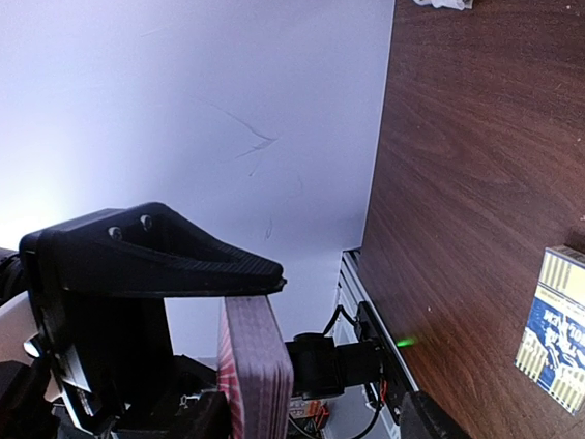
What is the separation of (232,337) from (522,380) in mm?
248

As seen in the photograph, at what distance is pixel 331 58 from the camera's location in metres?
0.450

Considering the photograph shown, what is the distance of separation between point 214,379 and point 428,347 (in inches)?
11.03

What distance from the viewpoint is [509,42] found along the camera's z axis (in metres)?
0.212

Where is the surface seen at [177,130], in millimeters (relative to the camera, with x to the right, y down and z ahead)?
(-167, -128, 482)

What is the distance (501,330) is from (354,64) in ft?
1.262

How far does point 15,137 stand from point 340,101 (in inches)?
20.29

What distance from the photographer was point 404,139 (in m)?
0.400

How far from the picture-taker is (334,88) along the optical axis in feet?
1.550

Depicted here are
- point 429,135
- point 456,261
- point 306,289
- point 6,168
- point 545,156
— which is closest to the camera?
point 545,156

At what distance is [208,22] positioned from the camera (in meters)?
0.412

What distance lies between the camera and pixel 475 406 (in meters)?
0.266

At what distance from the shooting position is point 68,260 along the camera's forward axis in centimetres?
10.8

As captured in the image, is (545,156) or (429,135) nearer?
(545,156)

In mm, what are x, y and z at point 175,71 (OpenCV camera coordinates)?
(-163, -203, 440)

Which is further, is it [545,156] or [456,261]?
[456,261]

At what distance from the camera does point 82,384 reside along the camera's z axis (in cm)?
11.7

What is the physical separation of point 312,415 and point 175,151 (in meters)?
0.741

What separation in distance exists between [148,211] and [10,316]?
77mm

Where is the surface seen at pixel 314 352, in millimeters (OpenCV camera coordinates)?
(27, 171, 429)

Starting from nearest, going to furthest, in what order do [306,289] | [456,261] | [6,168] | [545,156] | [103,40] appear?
[545,156]
[456,261]
[103,40]
[6,168]
[306,289]

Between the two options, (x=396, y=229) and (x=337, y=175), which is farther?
(x=337, y=175)

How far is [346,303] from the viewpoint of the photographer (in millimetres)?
622
